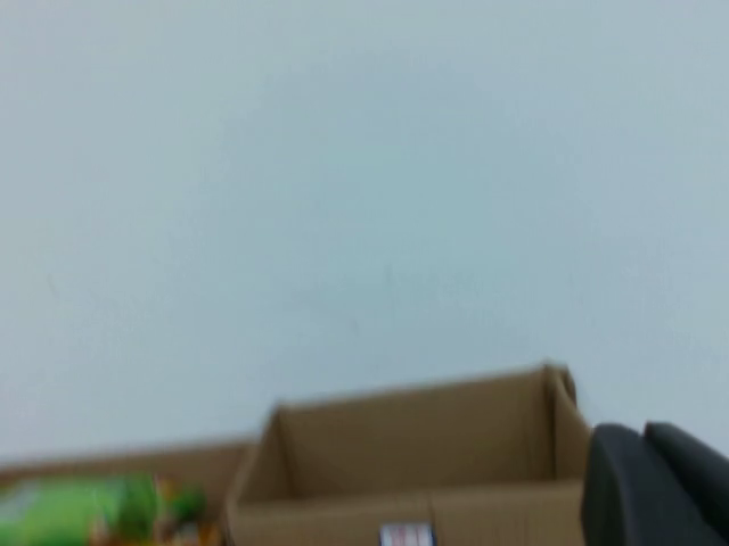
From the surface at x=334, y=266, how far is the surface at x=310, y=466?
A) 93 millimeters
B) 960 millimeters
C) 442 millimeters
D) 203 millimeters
D)
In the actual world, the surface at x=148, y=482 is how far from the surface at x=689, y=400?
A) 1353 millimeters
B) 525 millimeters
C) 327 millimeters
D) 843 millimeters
B)
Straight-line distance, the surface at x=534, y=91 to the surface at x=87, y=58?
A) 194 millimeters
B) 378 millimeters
B)
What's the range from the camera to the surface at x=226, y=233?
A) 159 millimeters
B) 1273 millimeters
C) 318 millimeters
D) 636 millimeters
D)
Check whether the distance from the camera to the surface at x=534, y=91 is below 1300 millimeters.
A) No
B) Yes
B)
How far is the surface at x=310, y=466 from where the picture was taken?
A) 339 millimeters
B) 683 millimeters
B)
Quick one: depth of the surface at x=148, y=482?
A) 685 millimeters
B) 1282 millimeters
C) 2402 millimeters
A)
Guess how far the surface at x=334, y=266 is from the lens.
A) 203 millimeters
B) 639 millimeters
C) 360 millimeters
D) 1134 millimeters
B)
